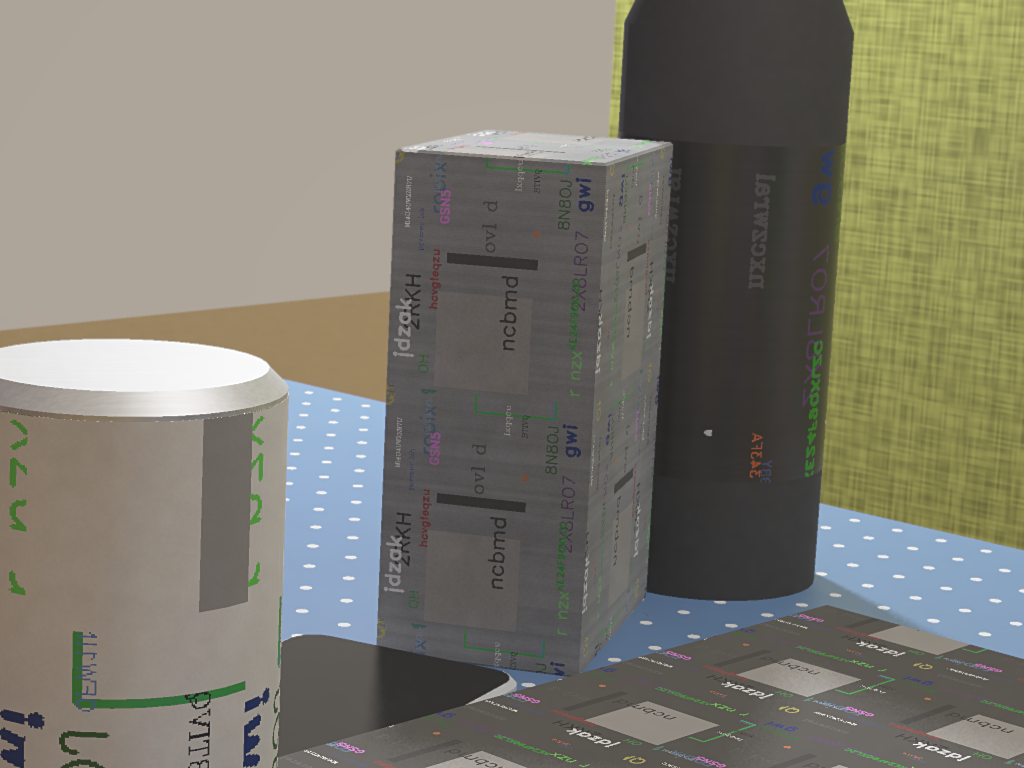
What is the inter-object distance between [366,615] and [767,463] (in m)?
0.141

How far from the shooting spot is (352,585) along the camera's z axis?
0.762 m

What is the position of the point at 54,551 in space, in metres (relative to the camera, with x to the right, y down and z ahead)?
(-0.086, 0.031, 0.435)

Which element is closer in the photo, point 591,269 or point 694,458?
point 591,269

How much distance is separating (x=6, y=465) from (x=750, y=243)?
0.358 meters

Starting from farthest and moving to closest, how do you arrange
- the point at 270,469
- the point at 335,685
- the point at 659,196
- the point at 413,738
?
the point at 659,196
the point at 335,685
the point at 413,738
the point at 270,469

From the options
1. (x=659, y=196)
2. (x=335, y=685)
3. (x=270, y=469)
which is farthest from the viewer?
(x=659, y=196)

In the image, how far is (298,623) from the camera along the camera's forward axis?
2.351ft

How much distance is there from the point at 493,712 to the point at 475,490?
131 millimetres

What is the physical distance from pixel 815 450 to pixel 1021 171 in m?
0.432

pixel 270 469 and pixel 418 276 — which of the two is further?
pixel 418 276

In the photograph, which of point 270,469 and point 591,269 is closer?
point 270,469

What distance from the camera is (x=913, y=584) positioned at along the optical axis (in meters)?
0.798

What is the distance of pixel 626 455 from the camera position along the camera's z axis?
71.1cm

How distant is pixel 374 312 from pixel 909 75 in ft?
16.374

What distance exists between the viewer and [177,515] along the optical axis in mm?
437

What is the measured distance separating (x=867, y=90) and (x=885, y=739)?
2.350 feet

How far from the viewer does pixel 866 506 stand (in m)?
1.242

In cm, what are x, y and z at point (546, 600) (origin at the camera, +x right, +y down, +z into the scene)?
(1.0, 6.3, 67.3)

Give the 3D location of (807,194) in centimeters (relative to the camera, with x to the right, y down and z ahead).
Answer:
(9.5, -6.1, 74.8)

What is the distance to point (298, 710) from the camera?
60.9cm

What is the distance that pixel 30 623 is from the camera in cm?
43.9

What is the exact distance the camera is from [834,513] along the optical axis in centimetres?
89.7
